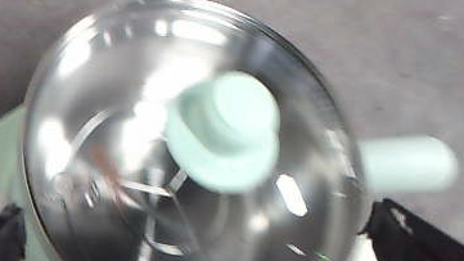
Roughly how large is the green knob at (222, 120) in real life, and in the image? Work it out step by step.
Real size ≈ 4.6 cm
Opposite edges: (222, 75), (222, 192)
Size in pixels = 192 - 75 = 117 px
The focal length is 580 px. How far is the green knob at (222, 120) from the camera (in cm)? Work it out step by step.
Distance from the camera = focal length * real size / size in pixels = 580 * 4.6 / 117 = 22.8 cm
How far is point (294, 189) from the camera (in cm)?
28.4
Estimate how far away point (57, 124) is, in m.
0.256
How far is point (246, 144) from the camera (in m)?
0.226
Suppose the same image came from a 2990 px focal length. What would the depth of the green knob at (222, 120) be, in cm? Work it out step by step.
Distance from the camera = focal length * real size / size in pixels = 2990 * 4.6 / 117 = 117.6 cm
